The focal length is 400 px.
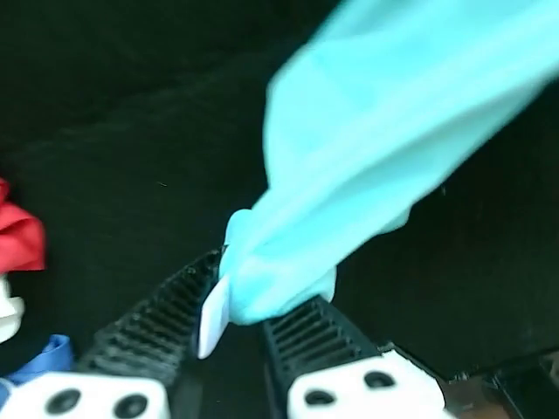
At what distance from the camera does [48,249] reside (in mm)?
236

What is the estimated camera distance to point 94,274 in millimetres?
240

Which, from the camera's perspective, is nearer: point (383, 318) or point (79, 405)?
point (79, 405)

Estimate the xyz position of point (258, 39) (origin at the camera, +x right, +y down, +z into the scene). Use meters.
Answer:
(-0.005, -0.079, 0.192)

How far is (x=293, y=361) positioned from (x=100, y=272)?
0.19 metres

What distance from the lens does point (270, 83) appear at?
19.9 centimetres

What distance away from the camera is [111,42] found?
193mm

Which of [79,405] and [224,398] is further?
[224,398]

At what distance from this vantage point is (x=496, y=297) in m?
0.24

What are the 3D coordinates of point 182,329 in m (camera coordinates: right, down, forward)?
(-0.020, 0.030, 0.093)

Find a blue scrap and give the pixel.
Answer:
(48,358)

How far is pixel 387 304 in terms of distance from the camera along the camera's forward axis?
24.8 cm

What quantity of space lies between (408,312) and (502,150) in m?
0.11

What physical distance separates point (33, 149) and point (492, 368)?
0.31 meters

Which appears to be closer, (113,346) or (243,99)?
(113,346)

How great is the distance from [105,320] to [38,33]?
168 mm

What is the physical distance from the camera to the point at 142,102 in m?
0.20

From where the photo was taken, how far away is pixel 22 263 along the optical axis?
234 mm

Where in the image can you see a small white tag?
[211,319]
